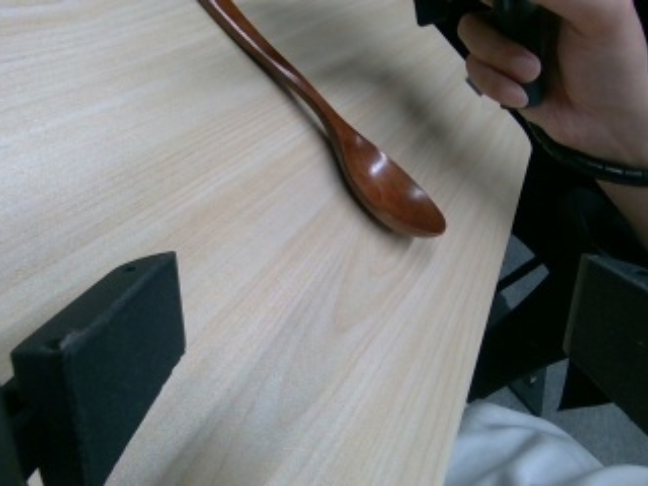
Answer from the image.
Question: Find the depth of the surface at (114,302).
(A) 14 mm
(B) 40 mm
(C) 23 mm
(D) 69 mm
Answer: D

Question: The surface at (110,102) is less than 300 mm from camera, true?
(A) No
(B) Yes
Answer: B

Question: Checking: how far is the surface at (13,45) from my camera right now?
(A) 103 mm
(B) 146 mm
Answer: B

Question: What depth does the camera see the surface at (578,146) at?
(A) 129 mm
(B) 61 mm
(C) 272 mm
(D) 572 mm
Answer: C

